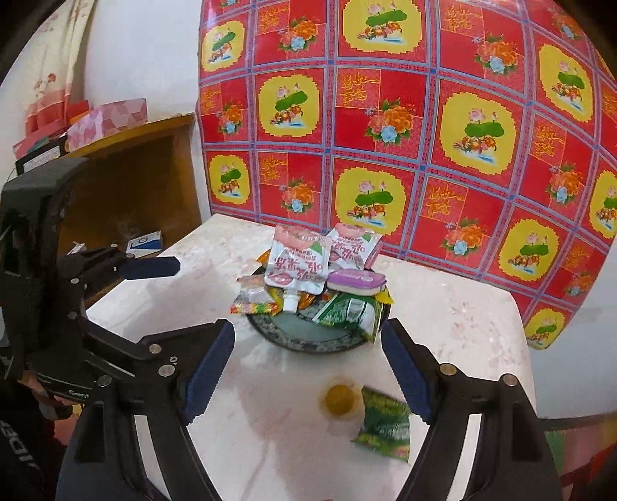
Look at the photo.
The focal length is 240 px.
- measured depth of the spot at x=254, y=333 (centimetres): 25
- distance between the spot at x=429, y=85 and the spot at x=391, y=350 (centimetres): 33
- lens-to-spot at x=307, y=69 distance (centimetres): 28
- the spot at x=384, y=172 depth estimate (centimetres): 33
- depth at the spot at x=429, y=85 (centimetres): 22
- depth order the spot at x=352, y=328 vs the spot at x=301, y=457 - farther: spot at x=352, y=328
